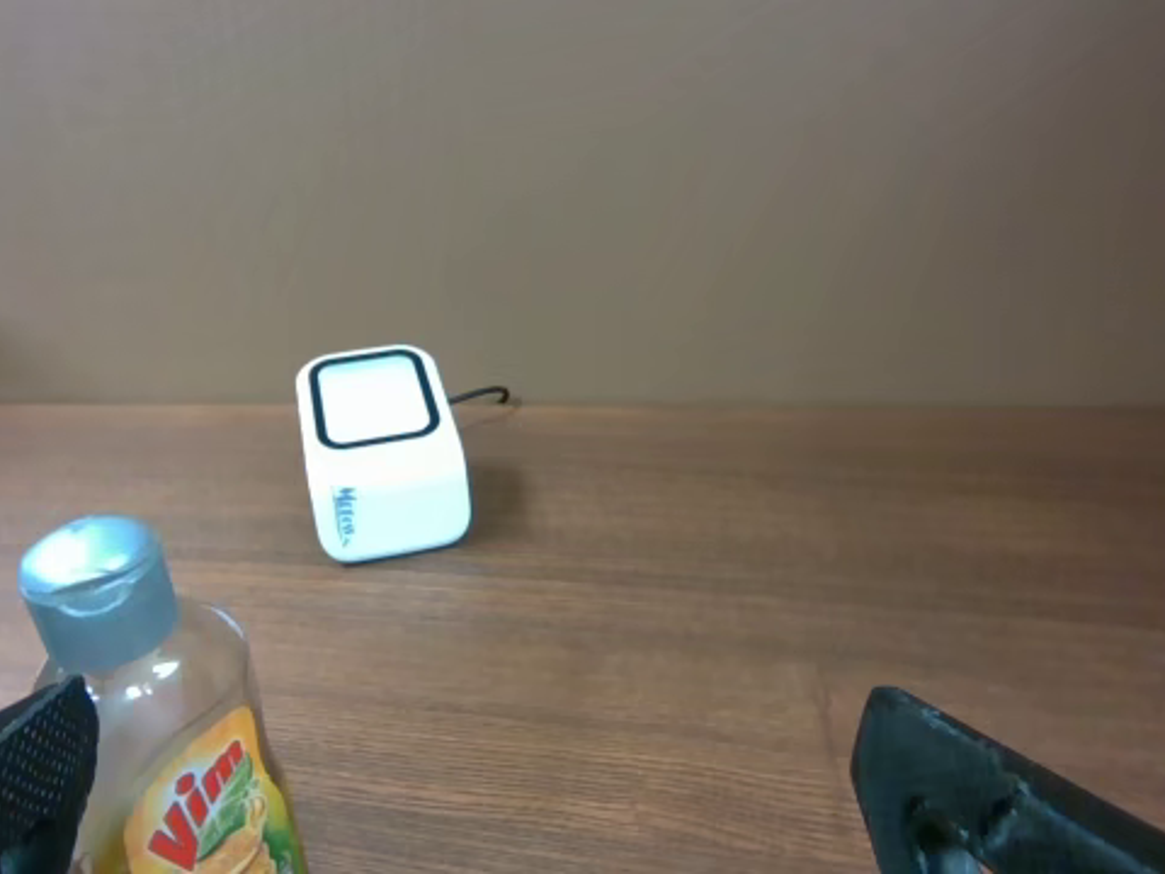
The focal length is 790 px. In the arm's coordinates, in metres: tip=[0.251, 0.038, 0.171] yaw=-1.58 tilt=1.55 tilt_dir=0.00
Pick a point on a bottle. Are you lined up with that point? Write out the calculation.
Bottle: at (188, 802)
Going straight down, the gripper lands: below the image
Offset right in the image ≈ -0.077 m
Offset up in the image ≈ 0.061 m
Image right, in the arm's axes = (cos(yaw), sin(yaw)) = (cos(-1.58), sin(-1.58)) = (-0.009, -1.000)
Image up, in the arm's axes = (-sin(yaw), cos(yaw)) = (1.000, -0.009)
Move = offset right × image right + offset up × image up = -0.077 × (-0.009, -1.000) + 0.061 × (1.000, -0.009) = (0.062, 0.076) m
Goal = tip + move = (0.251, 0.038) + (0.062, 0.076) = (0.313, 0.114) m
Length of the move = √(0.062² + 0.076²) = 0.098 m
Lined up (within 0.02 m)? 0.098 ≥ 0.02, so no
